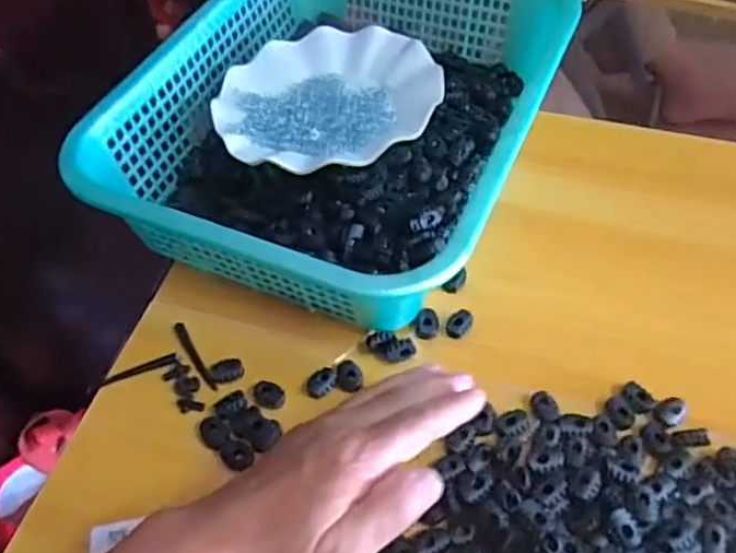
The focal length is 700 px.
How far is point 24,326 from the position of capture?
0.820 m

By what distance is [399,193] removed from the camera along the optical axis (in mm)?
530

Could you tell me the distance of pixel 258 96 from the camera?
57.9 centimetres

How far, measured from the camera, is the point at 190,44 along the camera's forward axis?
581 mm

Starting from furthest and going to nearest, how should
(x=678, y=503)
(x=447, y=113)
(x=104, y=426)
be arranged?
1. (x=447, y=113)
2. (x=104, y=426)
3. (x=678, y=503)

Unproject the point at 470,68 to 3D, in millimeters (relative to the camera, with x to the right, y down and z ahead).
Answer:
(98, -198, 660)

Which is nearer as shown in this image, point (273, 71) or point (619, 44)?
point (273, 71)

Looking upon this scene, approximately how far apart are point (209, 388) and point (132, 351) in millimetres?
67

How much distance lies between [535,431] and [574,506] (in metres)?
0.054

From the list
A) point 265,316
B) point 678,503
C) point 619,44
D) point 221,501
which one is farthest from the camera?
point 619,44

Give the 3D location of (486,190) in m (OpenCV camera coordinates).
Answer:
(0.078, -0.057, 0.459)

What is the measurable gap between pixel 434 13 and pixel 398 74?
140mm

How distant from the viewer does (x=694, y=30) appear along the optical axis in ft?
4.102

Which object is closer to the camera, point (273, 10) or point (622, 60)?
point (273, 10)

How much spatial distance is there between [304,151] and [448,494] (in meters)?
0.270

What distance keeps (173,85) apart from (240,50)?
0.096 meters

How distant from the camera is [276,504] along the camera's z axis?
336mm

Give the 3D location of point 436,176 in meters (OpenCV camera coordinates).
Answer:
(0.053, -0.077, 0.537)

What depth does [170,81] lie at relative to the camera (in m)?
0.566

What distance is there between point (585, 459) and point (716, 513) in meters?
0.080

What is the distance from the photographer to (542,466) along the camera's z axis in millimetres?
428

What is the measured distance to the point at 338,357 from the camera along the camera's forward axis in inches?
19.41

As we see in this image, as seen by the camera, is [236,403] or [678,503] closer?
[678,503]
